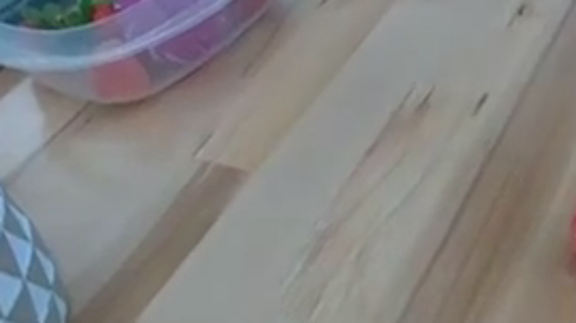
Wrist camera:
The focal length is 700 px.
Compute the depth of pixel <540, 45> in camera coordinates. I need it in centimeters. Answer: 33.3 centimeters
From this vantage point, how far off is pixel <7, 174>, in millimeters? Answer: 379 millimeters
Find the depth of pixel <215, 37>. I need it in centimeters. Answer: 39.1 centimeters
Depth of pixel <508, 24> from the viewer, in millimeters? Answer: 354 millimeters
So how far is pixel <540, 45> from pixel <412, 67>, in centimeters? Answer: 6.4 centimeters
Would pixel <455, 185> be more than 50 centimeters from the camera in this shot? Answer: no
